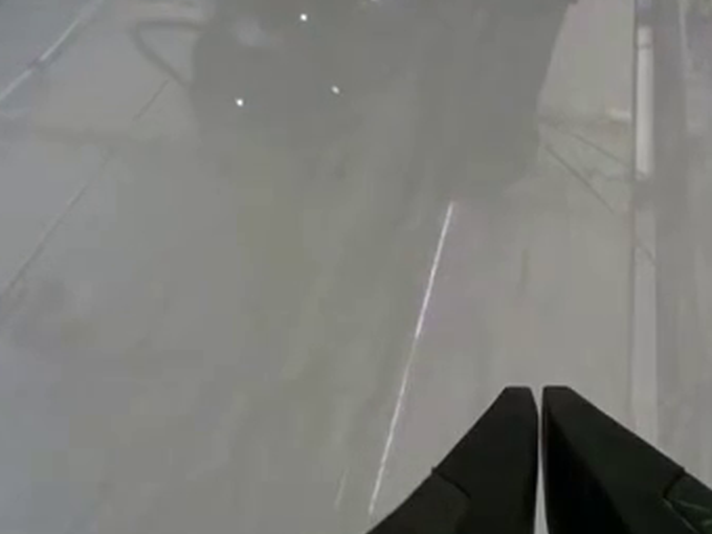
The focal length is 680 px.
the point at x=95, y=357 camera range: 7.0 inches.
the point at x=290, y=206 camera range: 8.2 inches.
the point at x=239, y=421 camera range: 6.4 inches.
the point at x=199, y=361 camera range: 6.9 inches.
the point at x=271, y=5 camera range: 11.1 inches.
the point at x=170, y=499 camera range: 6.0 inches.
